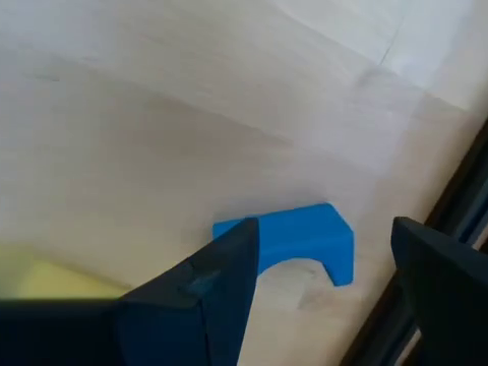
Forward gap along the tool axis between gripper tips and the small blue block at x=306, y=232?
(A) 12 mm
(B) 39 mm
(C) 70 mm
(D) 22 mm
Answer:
B
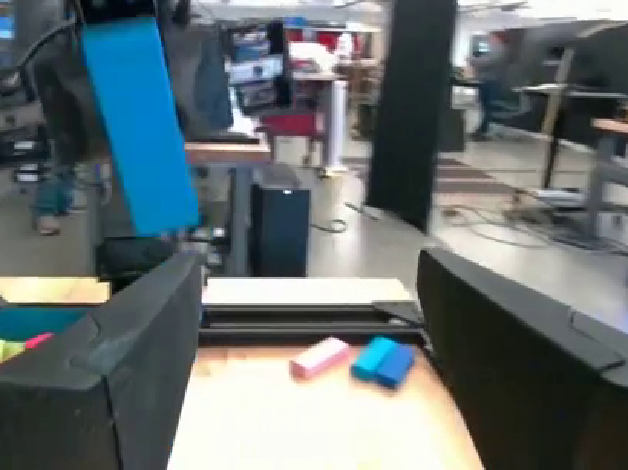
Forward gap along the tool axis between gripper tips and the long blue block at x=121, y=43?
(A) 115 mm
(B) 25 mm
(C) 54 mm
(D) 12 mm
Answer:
A
